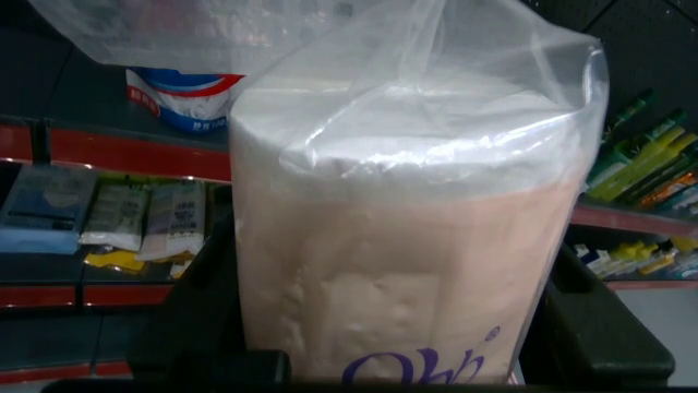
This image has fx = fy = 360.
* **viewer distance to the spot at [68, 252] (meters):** 0.671
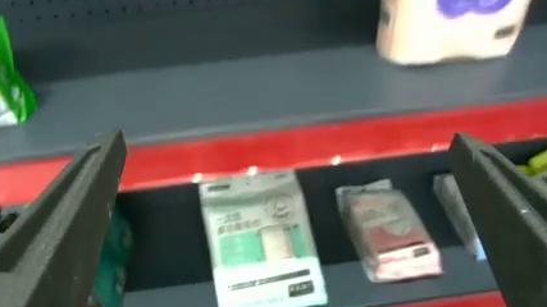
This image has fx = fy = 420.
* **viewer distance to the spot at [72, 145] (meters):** 0.398
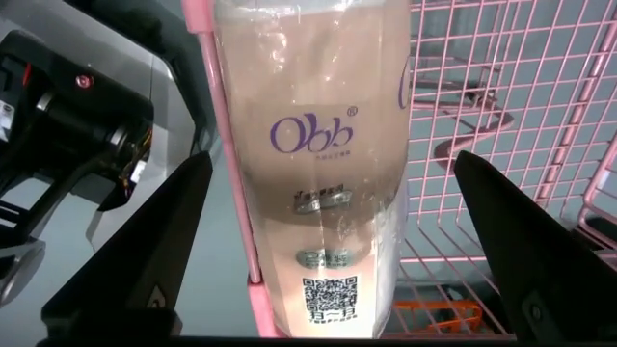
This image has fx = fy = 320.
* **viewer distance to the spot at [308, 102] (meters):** 0.106
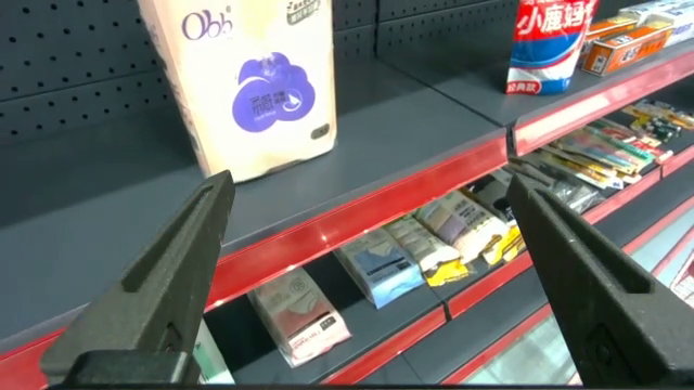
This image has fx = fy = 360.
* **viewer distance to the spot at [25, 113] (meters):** 0.440
